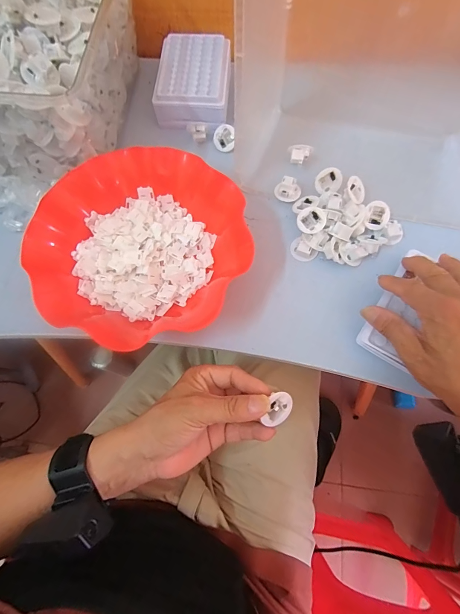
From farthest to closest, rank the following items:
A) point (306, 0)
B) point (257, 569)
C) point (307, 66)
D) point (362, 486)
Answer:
1. point (362, 486)
2. point (307, 66)
3. point (306, 0)
4. point (257, 569)

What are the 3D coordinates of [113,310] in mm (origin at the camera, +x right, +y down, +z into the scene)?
(-130, 4, 349)

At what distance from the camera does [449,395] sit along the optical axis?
24.9 centimetres

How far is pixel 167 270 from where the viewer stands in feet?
1.20

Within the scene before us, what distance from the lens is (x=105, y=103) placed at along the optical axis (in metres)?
0.37

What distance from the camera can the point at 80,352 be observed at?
96.7cm

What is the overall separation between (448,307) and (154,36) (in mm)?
577

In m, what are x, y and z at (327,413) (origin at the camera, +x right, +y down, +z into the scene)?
(0.298, 0.326, 0.958)

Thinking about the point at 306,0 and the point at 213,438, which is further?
the point at 306,0

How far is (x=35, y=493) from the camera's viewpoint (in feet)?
0.87

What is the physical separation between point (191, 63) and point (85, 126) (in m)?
0.21

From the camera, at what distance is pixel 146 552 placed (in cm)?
29.6

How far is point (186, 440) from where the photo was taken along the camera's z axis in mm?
262

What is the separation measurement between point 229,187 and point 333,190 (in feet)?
0.46

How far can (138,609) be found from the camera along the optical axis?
241 millimetres

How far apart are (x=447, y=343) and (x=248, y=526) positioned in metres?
0.28

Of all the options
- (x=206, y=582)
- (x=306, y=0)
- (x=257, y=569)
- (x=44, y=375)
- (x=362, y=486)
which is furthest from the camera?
(x=44, y=375)

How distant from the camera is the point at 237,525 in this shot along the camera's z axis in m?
0.34

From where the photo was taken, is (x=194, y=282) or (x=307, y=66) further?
(x=307, y=66)

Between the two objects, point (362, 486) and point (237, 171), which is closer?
point (237, 171)

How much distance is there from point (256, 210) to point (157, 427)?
283 mm

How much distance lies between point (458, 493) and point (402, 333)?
0.460 ft

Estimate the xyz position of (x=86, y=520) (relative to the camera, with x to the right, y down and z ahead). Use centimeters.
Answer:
(-10.7, 16.0, 23.4)
